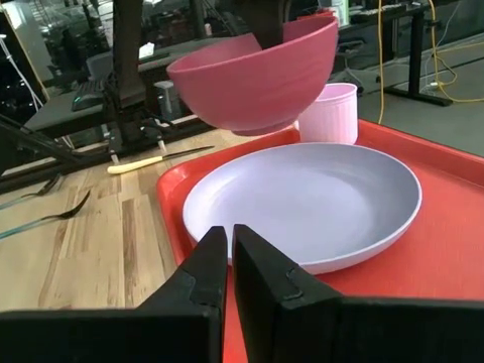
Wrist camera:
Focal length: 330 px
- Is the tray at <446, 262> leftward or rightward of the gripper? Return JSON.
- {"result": "right"}
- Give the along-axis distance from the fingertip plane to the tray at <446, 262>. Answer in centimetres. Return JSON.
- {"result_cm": 13.9}
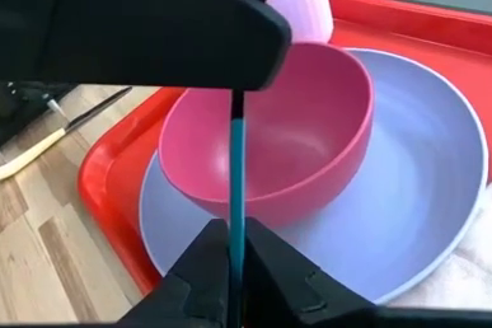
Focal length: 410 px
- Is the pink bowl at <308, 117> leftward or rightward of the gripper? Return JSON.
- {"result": "right"}
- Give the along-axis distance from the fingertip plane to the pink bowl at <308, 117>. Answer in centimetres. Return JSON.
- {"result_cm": 21.6}
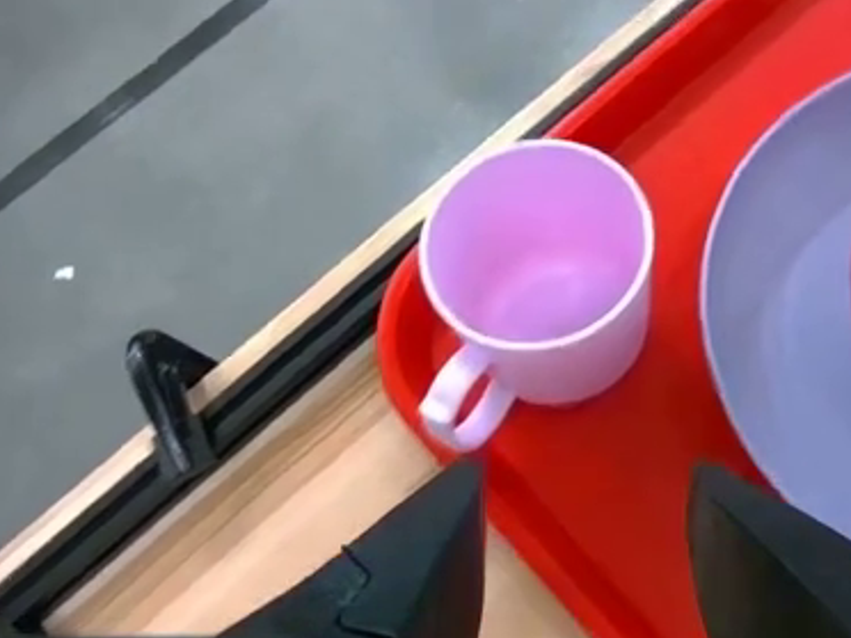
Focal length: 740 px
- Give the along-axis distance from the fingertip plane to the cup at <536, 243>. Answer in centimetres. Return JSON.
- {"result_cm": 23.9}
